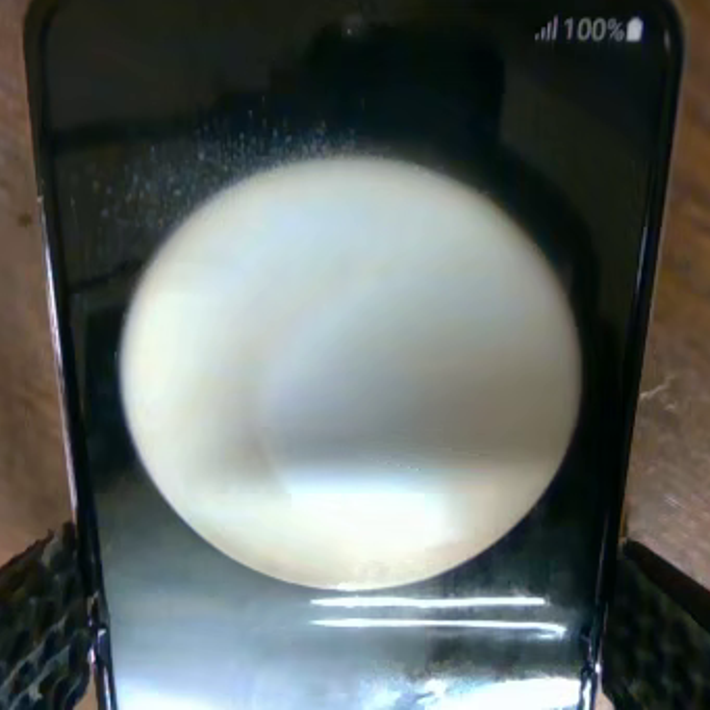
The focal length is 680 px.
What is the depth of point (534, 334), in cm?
8.9
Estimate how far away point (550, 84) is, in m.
0.08
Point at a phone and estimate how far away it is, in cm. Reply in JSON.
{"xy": [355, 140], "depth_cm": 8.4}
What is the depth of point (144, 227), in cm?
8.7
